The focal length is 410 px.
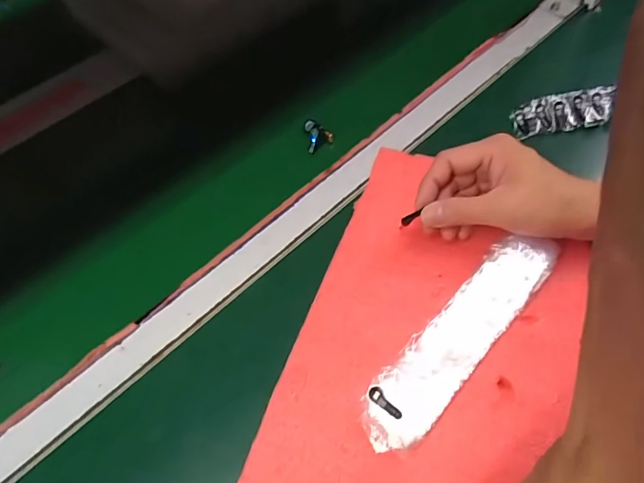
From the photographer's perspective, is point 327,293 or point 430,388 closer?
point 430,388

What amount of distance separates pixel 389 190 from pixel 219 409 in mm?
250

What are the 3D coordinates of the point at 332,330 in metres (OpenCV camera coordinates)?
(0.010, 0.074, 0.337)

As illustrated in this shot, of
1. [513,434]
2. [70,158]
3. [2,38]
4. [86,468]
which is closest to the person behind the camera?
[513,434]

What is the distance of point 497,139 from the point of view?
318 millimetres

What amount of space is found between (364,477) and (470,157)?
25.4 centimetres

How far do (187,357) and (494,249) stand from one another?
0.275m

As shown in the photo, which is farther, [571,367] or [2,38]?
[2,38]

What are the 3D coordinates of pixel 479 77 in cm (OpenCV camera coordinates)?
(19.0, -19.4, 48.7)

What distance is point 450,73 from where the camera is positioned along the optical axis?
0.488m

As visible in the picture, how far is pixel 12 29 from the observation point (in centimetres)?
74.3

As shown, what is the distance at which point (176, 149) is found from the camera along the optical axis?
2.755 feet

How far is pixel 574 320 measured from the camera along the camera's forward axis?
0.312m

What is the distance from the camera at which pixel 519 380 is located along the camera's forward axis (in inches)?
11.70

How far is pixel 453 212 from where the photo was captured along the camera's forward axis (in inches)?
12.80

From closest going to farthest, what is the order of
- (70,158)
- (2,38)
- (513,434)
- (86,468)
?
(513,434), (86,468), (2,38), (70,158)

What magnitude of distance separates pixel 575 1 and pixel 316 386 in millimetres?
588

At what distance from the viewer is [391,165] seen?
42.9cm

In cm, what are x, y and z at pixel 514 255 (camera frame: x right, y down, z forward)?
(16.0, 1.2, 32.5)

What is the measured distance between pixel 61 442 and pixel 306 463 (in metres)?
0.194

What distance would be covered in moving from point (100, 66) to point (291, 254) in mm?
411

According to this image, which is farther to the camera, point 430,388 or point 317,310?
point 317,310

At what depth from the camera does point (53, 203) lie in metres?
0.896
